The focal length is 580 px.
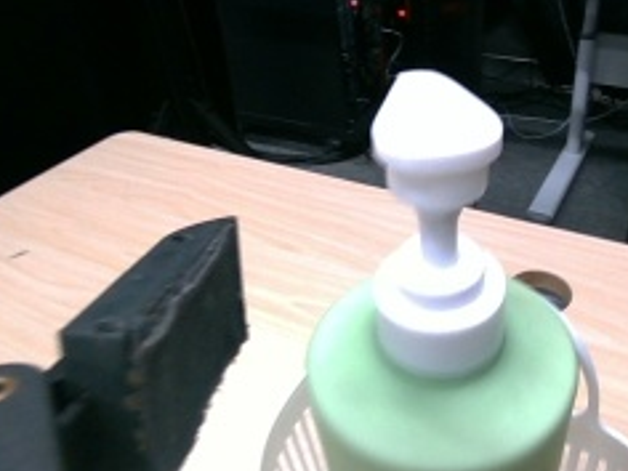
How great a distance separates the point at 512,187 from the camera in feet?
5.27

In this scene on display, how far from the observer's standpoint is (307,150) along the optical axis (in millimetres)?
1915

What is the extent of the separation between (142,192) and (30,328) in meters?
0.19

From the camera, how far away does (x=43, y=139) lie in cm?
154.5

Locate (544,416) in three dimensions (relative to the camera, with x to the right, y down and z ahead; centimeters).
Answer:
(5.9, 4.6, 14.2)

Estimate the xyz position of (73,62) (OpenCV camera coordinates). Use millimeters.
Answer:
(-600, -440, 1556)

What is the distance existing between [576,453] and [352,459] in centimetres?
14.3

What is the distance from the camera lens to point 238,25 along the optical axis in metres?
1.71

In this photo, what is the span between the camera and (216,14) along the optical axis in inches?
63.13

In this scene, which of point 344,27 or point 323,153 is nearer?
point 344,27

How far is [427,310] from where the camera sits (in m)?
0.14

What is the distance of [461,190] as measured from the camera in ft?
0.39

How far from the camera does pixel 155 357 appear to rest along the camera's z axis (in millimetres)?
70

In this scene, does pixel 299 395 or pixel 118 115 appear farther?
pixel 118 115

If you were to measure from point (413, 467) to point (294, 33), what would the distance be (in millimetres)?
1650

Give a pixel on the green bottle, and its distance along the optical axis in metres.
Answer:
[443, 427], 0.142 metres

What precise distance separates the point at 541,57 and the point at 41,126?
1551mm

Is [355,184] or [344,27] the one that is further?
[344,27]
